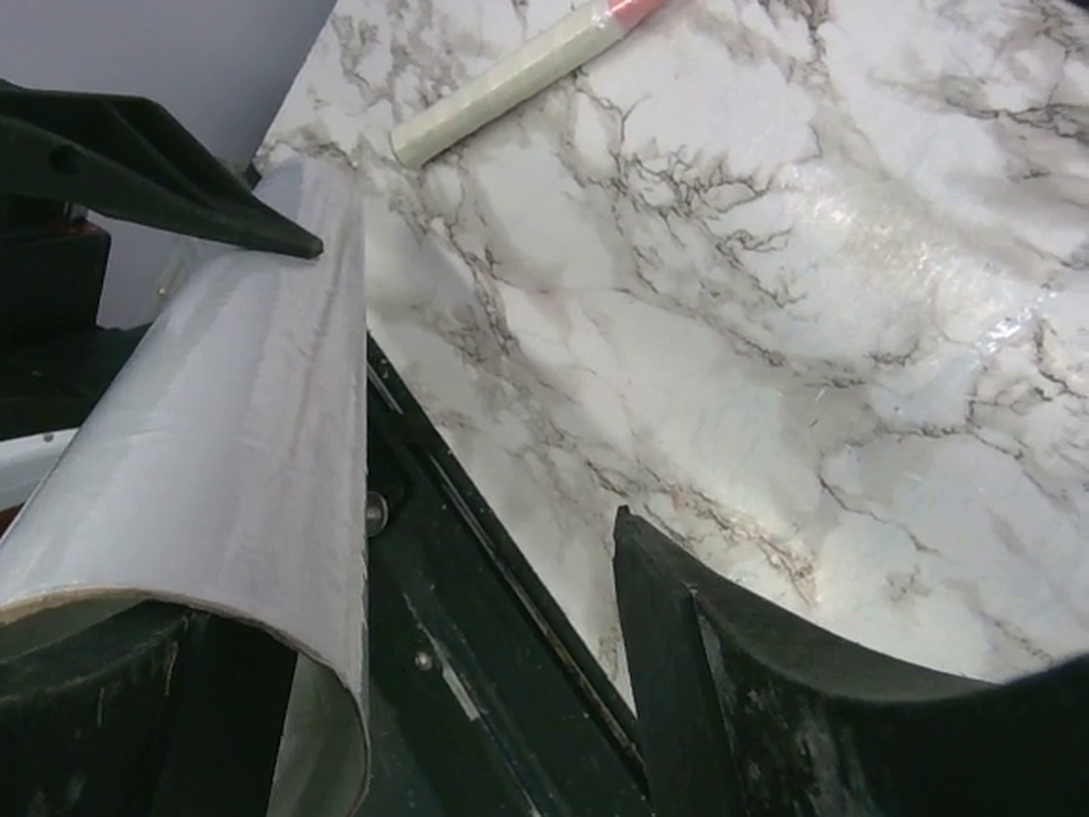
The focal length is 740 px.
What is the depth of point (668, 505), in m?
0.367
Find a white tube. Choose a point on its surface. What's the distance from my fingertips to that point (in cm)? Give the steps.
Where the fingertips would meet: pixel (461, 533), depth: about 14.9 cm
White tube: pixel (589, 31), depth: about 39.3 cm
Ahead = object depth - fingertip depth = 39.3 - 14.9 = 24.4 cm
Right of the fingertips: about 5.8 cm
Down from the fingertips: about -23.6 cm
Straight-line distance = sqrt(ahead^2 + right^2 + down^2) = sqrt(24.4^2 + 5.8^2 + (-23.6)^2) = 34.4 cm
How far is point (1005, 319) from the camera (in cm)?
28.4
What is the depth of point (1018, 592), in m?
0.275
